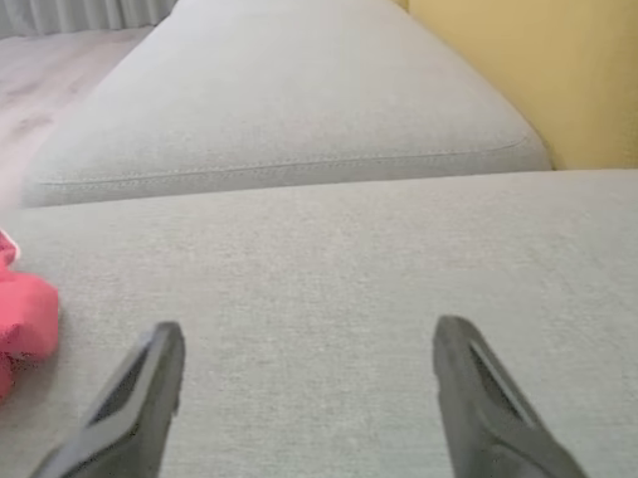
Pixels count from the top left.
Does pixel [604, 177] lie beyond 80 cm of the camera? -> No.
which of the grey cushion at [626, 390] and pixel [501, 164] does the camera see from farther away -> Pixel [501, 164].
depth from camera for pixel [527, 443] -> Approx. 7.8 cm.
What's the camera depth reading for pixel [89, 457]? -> Approx. 7.6 cm.
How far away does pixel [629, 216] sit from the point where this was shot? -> Approx. 37.7 cm.
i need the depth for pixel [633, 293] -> Approx. 29.5 cm.
